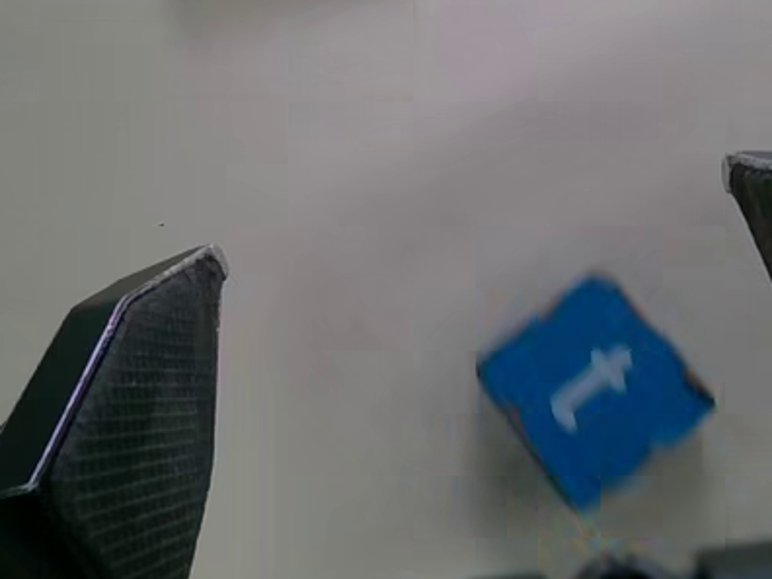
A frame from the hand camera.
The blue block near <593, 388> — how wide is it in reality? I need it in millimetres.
30 millimetres
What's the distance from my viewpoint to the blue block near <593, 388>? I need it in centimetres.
13.6 centimetres
